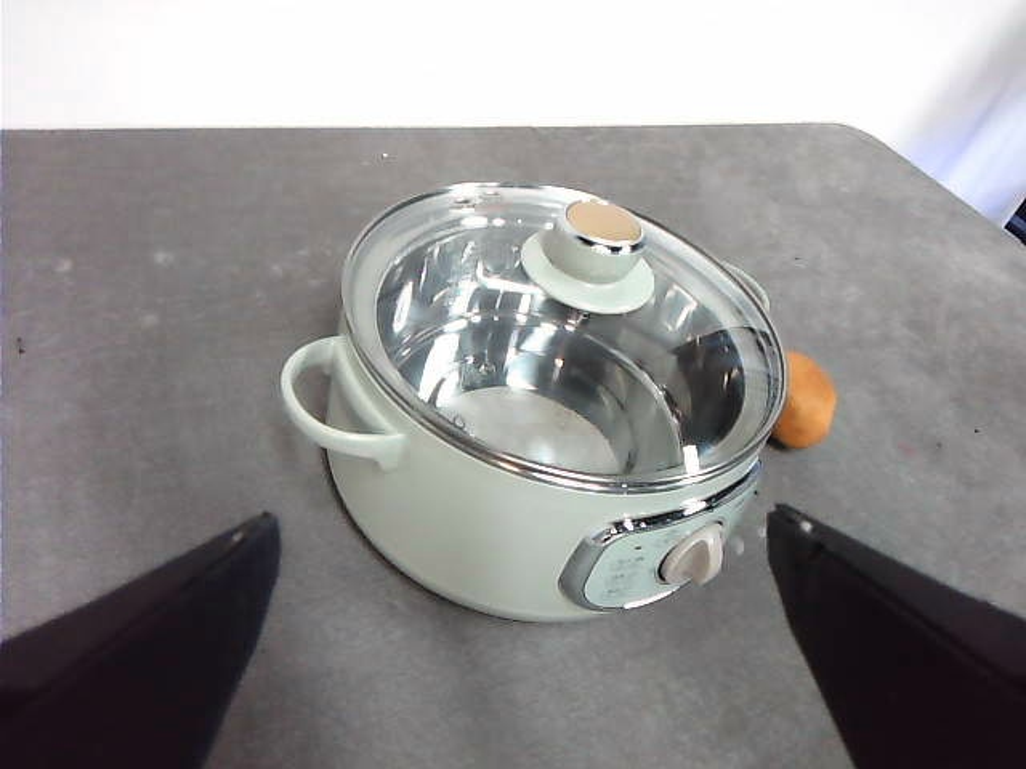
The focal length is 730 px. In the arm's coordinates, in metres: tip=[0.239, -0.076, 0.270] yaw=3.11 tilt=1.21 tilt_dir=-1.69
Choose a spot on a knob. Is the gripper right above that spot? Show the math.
Knob: pixel (696, 556)
Where the gripper would land: below the image
Offset right in the image ~ 0.118 m
Offset up in the image ~ 0.124 m
Image right, in the arm's axes = (cos(yaw), sin(yaw)) = (cos(3.11), sin(3.11)) = (-1.000, 0.032)
Image up, in the arm's axes = (-sin(yaw), cos(yaw)) = (-0.032, -1.000)
Move = offset right * image right + offset up * image up = 0.118 * (-1.000, 0.032) + 0.124 * (-0.032, -1.000) = (-0.122, -0.120) m
Target = tip + move = (0.239, -0.076) + (-0.122, -0.120) = (0.117, -0.196) m
Length of the move = sqrt((-0.122)**2 + (-0.120)**2) = 0.171 m
Lined up (within 0.02 m)? 0.171 >= 0.02, so no
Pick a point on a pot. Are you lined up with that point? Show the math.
Pot: pixel (557, 377)
Where the gripper would land: below the image
Offset right in the image ~ 0.069 m
Offset up in the image ~ 0.298 m
Image right, in the arm's axes = (cos(yaw), sin(yaw)) = (cos(3.11), sin(3.11)) = (-1.000, 0.032)
Image up, in the arm's axes = (-sin(yaw), cos(yaw)) = (-0.032, -1.000)
Move = offset right * image right + offset up * image up = 0.069 * (-1.000, 0.032) + 0.298 * (-0.032, -1.000) = (-0.079, -0.296) m
Target = tip + move = (0.239, -0.076) + (-0.079, -0.296) = (0.160, -0.372) m
Length of the move = sqrt((-0.079)**2 + (-0.296)**2) = 0.306 m
Lined up (within 0.02 m)? 0.306 >= 0.02, so no
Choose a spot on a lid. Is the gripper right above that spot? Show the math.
Lid: pixel (603, 380)
Where the gripper would land: below the image
Offset right in the image ~ 0.096 m
Offset up in the image ~ 0.285 m
Image right, in the arm's axes = (cos(yaw), sin(yaw)) = (cos(3.11), sin(3.11)) = (-1.000, 0.032)
Image up, in the arm's axes = (-sin(yaw), cos(yaw)) = (-0.032, -1.000)
Move = offset right * image right + offset up * image up = 0.096 * (-1.000, 0.032) + 0.285 * (-0.032, -1.000) = (-0.105, -0.282) m
Target = tip + move = (0.239, -0.076) + (-0.105, -0.282) = (0.134, -0.358) m
Length of the move = sqrt((-0.105)**2 + (-0.282)**2) = 0.301 m
Lined up (within 0.02 m)? 0.301 >= 0.02, so no
